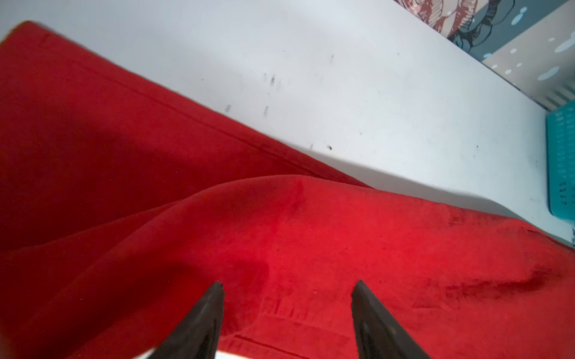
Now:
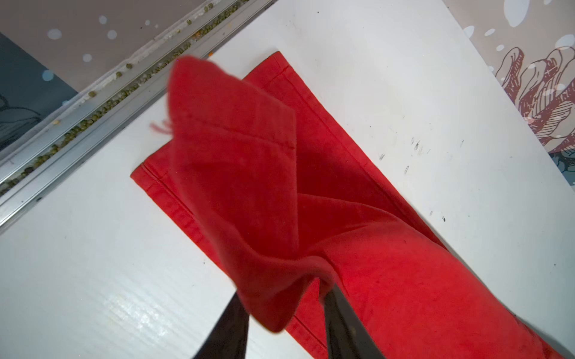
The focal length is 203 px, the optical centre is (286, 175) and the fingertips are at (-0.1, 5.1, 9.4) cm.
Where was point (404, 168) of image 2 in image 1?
[262, 111]
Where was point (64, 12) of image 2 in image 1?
out of view
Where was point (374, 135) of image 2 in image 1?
[211, 87]
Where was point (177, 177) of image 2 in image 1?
out of view
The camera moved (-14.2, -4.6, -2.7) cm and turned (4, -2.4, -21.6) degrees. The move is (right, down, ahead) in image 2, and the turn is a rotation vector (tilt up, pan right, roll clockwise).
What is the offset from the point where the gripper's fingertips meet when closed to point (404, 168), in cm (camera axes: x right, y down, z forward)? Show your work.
In image 1: (262, 111)
Lens distortion: small
Without the rotation = (262, 111) rotated by (-4, 2.4, 21.6) degrees = (293, 123)
Shift in x = 293 - 404 = -111 px
Pixels from centre = 293 - 286 = 7 px
Depth = (focal length · move right - pixels from centre · move ahead) / shift = (203 · (-14.2) - 7 · (-2.7)) / (-111) = (-2882.6 - (-18.9)) / (-111) = -2863.7 / (-111) = 25.8 cm
Right of the camera = (x - centre x) · depth / focal length = (404 - 286) · 25.8 / 203 = 15.0 cm
Down from the camera = (y - centre y) · depth / focal length = (168 - 175) · 25.8 / 203 = -0.9 cm
Offset = (right, down, depth) - fingertips = (15.0, -0.9, 25.8) - (-0.1, 5.1, 9.4) = (15.1, -6.0, 16.4) cm
If I closed now, would that point be between the fingertips? no
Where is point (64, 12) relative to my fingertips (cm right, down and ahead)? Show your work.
In image 1: out of view, so can't triangulate
Depth ≈ 14.6 cm
Right of the camera ≈ -16.1 cm
Down from the camera ≈ -11.0 cm
Offset = (right, down, depth) - fingertips = (-16.1, -11.0, 14.6) - (-0.1, 5.1, 9.4) = (-16.0, -16.1, 5.2) cm
If I closed now, would that point be between the fingertips? no
